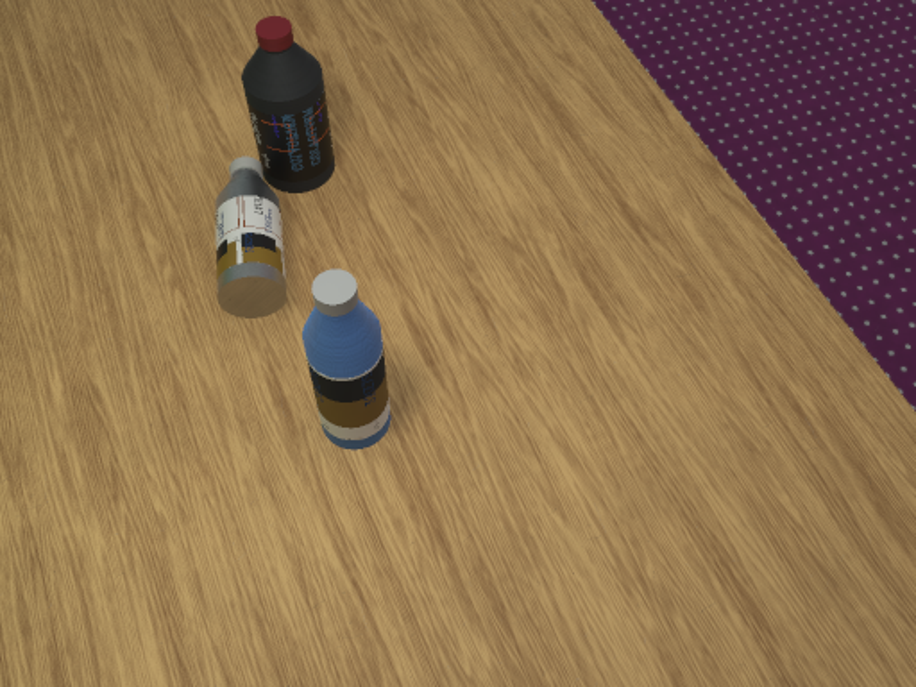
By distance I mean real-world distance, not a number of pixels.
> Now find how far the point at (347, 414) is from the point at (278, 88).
0.295 metres.
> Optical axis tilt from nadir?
35 degrees.
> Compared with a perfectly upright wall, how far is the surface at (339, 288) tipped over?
90 degrees.
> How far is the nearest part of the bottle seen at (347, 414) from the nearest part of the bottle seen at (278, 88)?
0.226 metres.
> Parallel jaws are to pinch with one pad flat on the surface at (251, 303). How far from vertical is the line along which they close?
90 degrees.
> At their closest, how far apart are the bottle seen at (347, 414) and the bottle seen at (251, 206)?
0.094 metres.
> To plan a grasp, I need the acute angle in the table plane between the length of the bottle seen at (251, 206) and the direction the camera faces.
8 degrees.
